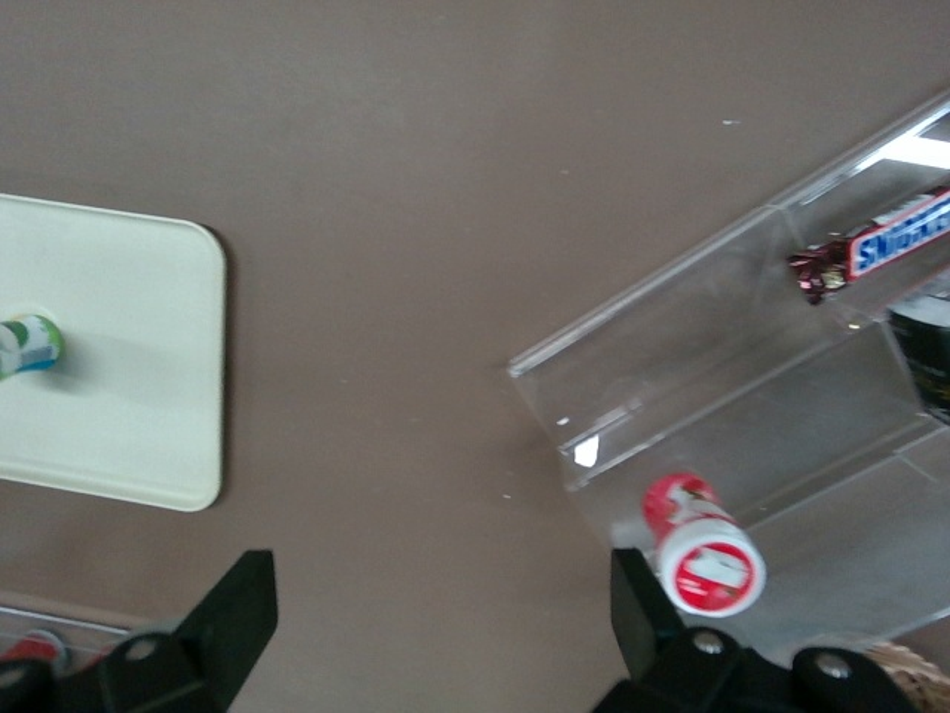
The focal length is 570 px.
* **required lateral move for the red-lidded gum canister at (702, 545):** Right.
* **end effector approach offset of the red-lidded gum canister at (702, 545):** 0.155 meters.
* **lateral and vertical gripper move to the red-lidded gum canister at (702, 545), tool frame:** 0.132 meters right, 0.072 meters down.
